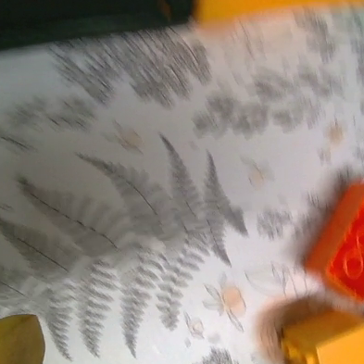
- What is the depth gap between the gripper fingertips and the red-orange brick at <357, 238>, along the approach direction only?
- 10.3 cm
- teleop check: sideways distance from claw to the yellow-orange brick at <330, 354>?
- right 6.4 cm
- Which way to the red-orange brick at <357, 238> from the tool tip, left or right?
- right
- Given the gripper's current pointing direction, how far ahead of the fingertips is the yellow-orange brick at <330, 354>?
- 5.8 cm
